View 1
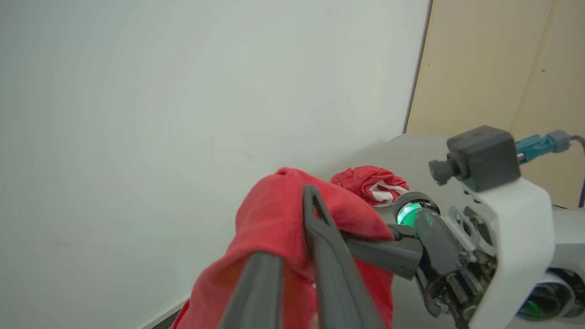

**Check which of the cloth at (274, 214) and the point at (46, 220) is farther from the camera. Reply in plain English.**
Depth comparison of the cloth at (274, 214) and the point at (46, 220): the farther is the point at (46, 220).

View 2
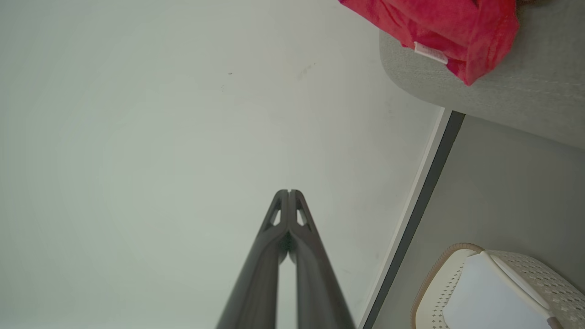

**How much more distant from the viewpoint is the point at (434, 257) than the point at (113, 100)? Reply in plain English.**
Depth-wise, the point at (434, 257) exceeds the point at (113, 100) by 0.152 m.

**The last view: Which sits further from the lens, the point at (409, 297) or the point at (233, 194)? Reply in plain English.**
Comparing how far the point at (233, 194) and the point at (409, 297) are from the camera, the farther is the point at (409, 297).

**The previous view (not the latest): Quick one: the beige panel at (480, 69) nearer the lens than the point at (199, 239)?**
no

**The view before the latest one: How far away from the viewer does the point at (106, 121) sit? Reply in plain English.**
The point at (106, 121) has a depth from the camera of 0.398 m.

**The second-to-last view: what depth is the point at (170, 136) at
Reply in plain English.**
The distance between the lens and the point at (170, 136) is 0.489 m.

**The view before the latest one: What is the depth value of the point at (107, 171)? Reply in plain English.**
The point at (107, 171) has a depth from the camera of 0.421 m.

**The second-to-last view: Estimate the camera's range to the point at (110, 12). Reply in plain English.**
The range from the camera to the point at (110, 12) is 0.357 m.

